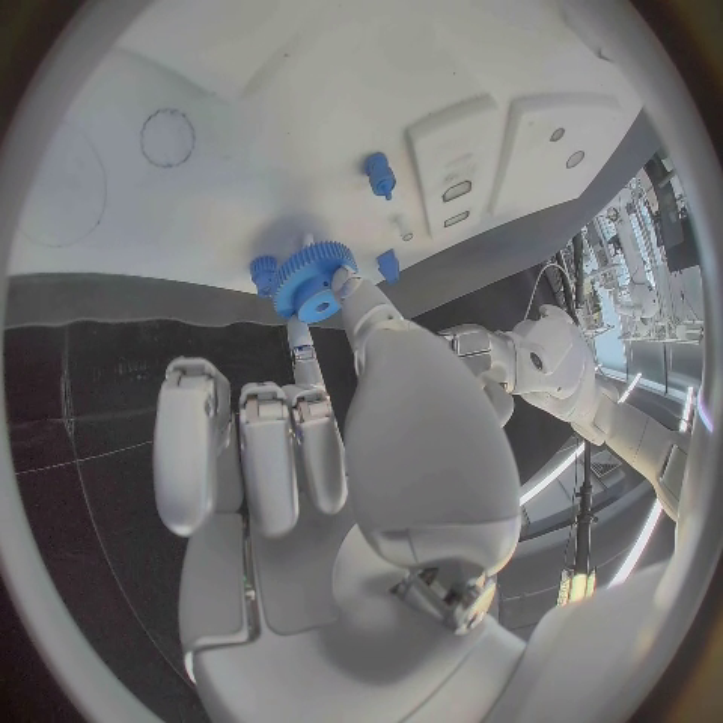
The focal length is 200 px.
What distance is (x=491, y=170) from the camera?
10.5cm

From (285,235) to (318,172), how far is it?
0.049 m

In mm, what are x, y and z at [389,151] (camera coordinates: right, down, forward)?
(19, -94, 90)

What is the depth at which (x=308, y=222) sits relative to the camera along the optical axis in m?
0.126

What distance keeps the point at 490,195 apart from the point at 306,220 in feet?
0.503

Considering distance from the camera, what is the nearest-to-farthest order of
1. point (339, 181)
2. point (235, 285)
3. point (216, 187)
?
1. point (216, 187)
2. point (339, 181)
3. point (235, 285)

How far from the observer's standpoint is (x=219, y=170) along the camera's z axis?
0.219 feet

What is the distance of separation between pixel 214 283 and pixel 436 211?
18.9 centimetres

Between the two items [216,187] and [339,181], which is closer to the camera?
[216,187]

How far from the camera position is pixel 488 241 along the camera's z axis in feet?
0.760

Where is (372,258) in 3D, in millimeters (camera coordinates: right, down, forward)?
(18, -86, 204)

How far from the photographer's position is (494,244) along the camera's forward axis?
0.801 feet

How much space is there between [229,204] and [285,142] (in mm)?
42

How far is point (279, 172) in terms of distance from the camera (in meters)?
0.083

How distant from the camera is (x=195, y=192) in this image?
0.225 ft

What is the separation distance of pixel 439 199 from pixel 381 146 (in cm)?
6.3

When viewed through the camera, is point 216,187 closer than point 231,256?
Yes

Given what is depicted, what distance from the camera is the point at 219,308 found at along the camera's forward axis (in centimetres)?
18.3

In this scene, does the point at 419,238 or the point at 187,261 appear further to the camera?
the point at 419,238

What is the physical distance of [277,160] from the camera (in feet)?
0.252

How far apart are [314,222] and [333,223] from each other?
0.051 ft

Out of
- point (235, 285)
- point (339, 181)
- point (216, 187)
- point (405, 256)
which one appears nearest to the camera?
point (216, 187)

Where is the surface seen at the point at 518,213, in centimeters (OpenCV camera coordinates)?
(18.5, -13.4, 16.4)
